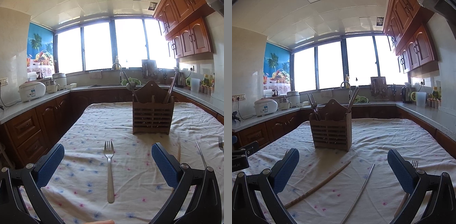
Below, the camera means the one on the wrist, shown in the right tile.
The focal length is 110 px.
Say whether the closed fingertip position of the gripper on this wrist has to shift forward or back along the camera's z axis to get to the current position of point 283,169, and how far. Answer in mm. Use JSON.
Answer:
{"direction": "back", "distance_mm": 59}

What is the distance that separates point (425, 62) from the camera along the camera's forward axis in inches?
29.72

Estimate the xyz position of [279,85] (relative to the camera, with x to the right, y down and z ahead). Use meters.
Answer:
(-1.379, -0.603, 1.943)

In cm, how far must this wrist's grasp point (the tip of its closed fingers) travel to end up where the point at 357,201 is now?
13.8

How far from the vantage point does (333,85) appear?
2228 mm

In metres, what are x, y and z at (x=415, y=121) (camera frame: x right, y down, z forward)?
(0.549, 0.064, 0.671)

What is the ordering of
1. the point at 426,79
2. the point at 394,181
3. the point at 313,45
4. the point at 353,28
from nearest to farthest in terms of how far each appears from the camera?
1. the point at 394,181
2. the point at 426,79
3. the point at 353,28
4. the point at 313,45

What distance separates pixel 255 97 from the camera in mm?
1244

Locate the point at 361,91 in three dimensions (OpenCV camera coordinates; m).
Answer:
(0.325, -0.380, 1.899)

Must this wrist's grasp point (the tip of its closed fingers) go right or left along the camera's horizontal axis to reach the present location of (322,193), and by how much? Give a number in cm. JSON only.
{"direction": "left", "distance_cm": 4.6}

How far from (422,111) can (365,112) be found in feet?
2.627

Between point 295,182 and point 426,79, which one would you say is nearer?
point 295,182

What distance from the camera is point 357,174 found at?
0.242 metres

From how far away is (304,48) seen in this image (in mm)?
2154

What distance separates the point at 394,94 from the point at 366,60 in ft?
3.052

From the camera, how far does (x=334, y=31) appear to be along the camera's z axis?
1778 millimetres

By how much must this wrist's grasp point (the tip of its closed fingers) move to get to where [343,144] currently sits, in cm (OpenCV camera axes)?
(0.1, 7.2, 24.0)

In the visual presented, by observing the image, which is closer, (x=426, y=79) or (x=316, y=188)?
(x=316, y=188)

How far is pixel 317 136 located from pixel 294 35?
90.42 inches

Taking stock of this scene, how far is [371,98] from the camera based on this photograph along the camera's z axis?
181.0cm

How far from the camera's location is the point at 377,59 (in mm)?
1912

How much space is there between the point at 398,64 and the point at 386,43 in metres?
0.621

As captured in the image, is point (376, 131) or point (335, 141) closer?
point (335, 141)

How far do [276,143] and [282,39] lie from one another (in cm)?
231.4

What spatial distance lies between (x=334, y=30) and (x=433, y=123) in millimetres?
2297

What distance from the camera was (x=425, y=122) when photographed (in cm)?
53.1

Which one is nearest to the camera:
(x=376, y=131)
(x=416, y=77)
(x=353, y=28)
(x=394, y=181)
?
(x=394, y=181)
